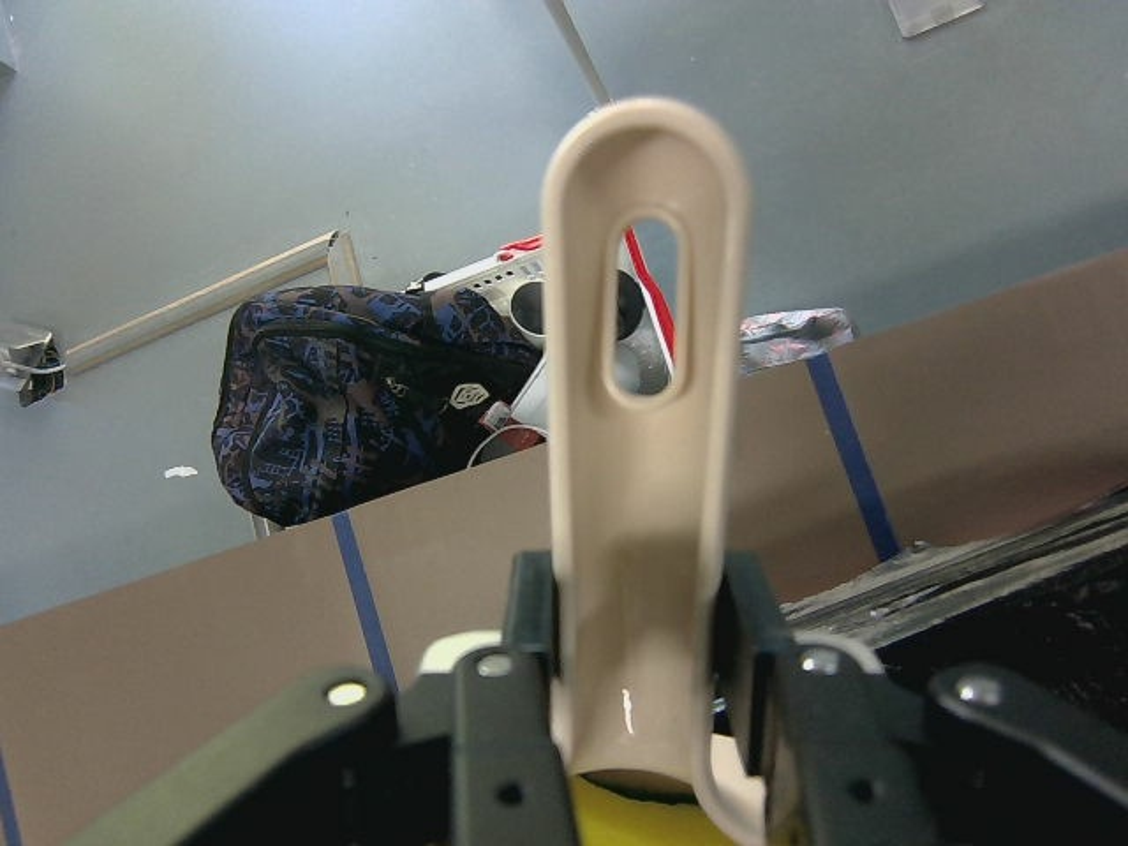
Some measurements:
<question>The dark bag at x=358, y=392 stays where it is. Does the beige dustpan handle at x=637, y=462 need to be moved left or right to reach it?</question>
<answer>left</answer>
<question>Benchmarked against the dark bag at x=358, y=392, is the beige dustpan handle at x=637, y=462 farther or closer from the viewer's standpoint?</question>
<answer>closer</answer>
<question>Does the beige dustpan handle at x=637, y=462 span more than 2 inches in width? (Y/N)</question>
<answer>N</answer>
